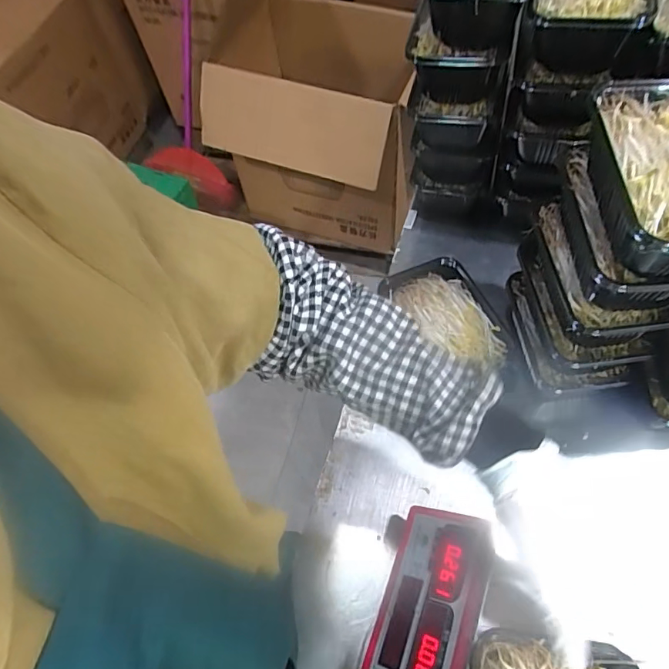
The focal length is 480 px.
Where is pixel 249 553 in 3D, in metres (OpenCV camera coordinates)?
(-0.047, 0.124, 0.266)

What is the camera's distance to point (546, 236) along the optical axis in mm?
532

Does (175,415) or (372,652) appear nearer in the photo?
(175,415)

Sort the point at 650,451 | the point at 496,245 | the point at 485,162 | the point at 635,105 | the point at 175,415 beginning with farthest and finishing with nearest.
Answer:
the point at 496,245 → the point at 485,162 → the point at 650,451 → the point at 635,105 → the point at 175,415

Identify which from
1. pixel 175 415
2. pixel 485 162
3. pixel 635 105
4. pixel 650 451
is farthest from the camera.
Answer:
pixel 485 162

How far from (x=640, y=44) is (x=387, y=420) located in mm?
453

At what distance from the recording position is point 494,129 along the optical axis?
0.634 m

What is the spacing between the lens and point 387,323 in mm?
326

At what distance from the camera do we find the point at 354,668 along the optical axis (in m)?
0.466

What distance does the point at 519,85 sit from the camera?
1.901 ft

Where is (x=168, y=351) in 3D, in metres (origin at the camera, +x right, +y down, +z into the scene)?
(-0.065, 0.008, 0.197)

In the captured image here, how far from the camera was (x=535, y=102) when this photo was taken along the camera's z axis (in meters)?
0.576

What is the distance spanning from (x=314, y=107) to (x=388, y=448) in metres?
0.930

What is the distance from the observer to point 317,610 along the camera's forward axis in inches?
19.87

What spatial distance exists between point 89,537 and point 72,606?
0.023 meters

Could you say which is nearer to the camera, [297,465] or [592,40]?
[592,40]

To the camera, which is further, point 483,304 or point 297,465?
point 297,465

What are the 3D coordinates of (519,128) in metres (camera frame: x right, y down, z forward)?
(0.237, -0.257, 0.621)

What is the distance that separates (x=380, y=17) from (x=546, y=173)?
1014mm

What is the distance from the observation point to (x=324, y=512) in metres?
0.559

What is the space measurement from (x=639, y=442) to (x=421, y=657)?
39.1cm

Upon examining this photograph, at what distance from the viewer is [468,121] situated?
2.070 feet

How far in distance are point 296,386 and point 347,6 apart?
1091mm
